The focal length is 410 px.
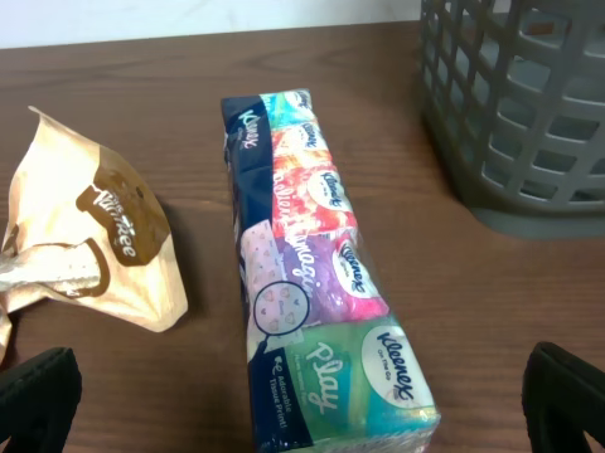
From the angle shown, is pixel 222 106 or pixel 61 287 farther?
pixel 222 106

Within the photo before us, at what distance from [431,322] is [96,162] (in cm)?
22.4

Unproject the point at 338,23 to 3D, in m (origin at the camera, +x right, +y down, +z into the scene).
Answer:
(0.049, -0.287, 0.580)

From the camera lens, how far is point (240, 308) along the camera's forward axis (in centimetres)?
26.0

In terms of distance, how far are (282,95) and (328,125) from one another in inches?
4.06

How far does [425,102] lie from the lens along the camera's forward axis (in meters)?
0.387

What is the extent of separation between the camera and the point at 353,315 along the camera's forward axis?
7.44 inches

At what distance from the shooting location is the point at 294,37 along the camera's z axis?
55.4 centimetres

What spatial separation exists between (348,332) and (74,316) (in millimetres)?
183

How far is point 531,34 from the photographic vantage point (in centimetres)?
20.9

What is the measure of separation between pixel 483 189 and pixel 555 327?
0.095 metres

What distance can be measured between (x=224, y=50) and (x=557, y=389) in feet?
1.764

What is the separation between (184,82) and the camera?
47.0 centimetres

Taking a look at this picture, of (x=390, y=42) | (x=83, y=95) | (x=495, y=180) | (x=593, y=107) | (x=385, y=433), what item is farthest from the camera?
(x=390, y=42)

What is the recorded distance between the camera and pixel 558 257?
0.950 ft

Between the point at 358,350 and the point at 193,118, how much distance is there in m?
0.320

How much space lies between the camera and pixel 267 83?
46.3 cm

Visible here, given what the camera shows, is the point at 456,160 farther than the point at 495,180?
Yes

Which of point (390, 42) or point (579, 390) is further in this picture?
point (390, 42)

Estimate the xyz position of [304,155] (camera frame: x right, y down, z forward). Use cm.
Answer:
(0.1, -4.6, 26.4)

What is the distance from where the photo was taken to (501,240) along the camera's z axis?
300 millimetres

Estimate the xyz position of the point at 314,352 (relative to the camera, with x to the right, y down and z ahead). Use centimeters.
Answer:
(0.5, 5.4, 17.6)

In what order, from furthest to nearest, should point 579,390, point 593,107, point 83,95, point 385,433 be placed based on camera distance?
point 83,95 > point 593,107 > point 385,433 > point 579,390
